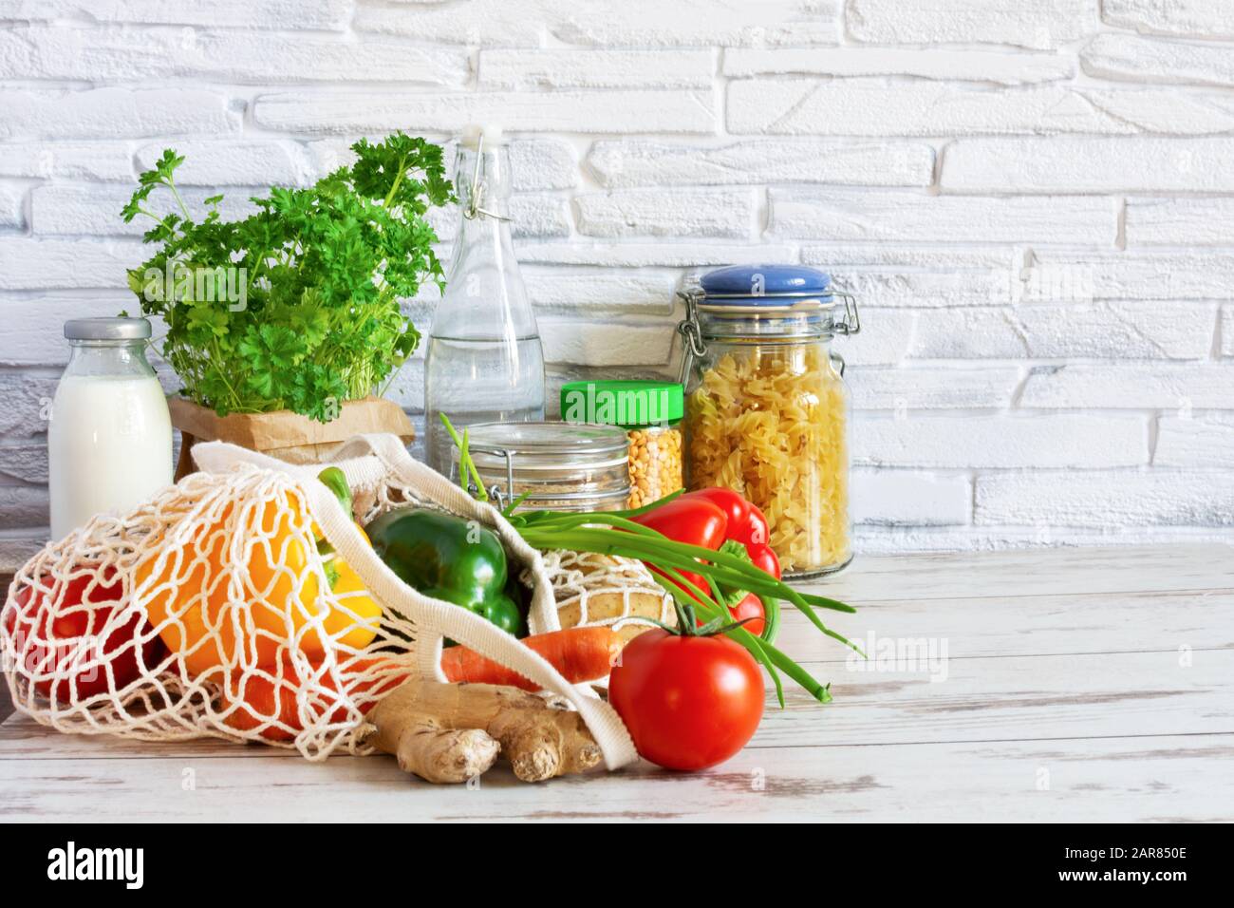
* **width of the ginger root in scene:** 0.05 m
* **required jaw opening for the carrot:** 0.03 m
* **measured depth of the carrot:** 1.16 m
* **larger item between the glass jar with pasta located at (774, 406) and the brown paper pot cover:** The glass jar with pasta
* **shallower of the ginger root and the brown paper pot cover:** The ginger root
* **longest side of the ginger root:** 0.13 m
